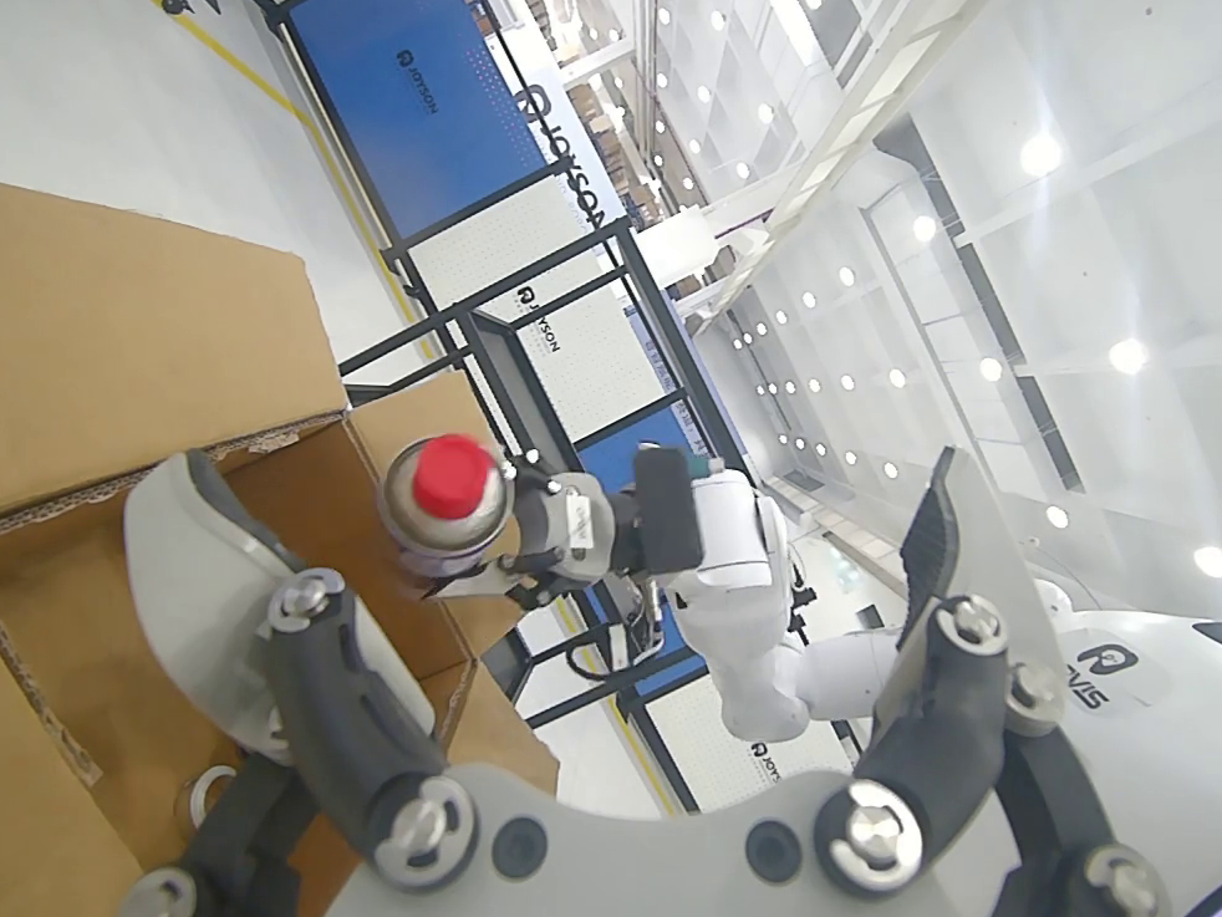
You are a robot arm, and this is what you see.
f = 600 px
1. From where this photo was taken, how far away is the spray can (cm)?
About 27.1 cm from the camera.
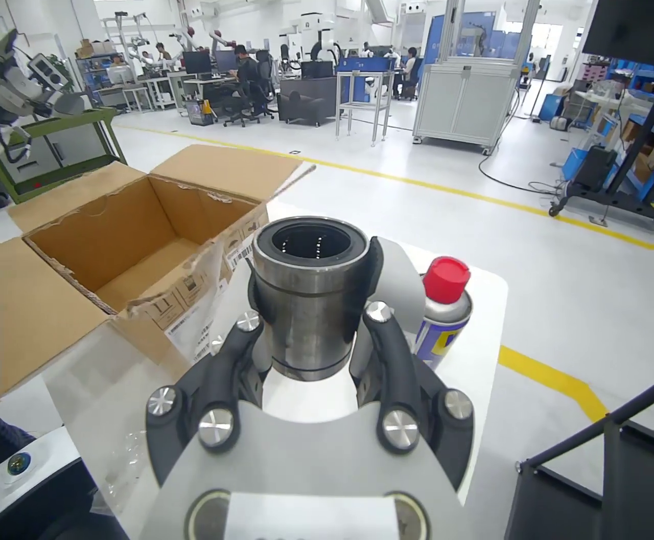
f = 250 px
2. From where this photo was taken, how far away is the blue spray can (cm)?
About 21.0 cm from the camera.
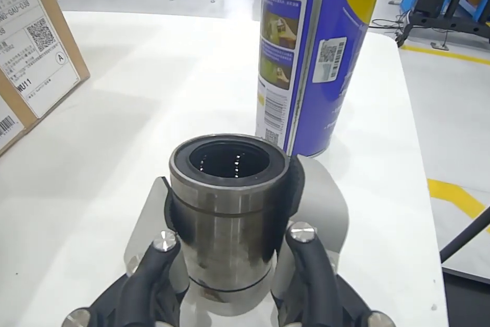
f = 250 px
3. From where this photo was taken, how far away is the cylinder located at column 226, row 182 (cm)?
About 9.1 cm from the camera.
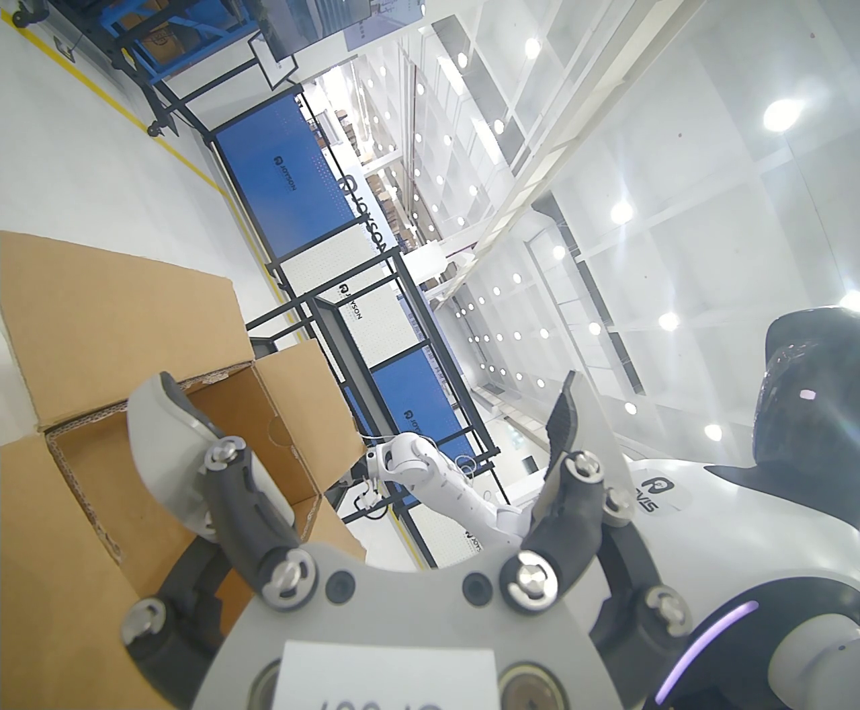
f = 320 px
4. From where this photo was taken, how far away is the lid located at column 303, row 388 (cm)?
About 51.6 cm from the camera.
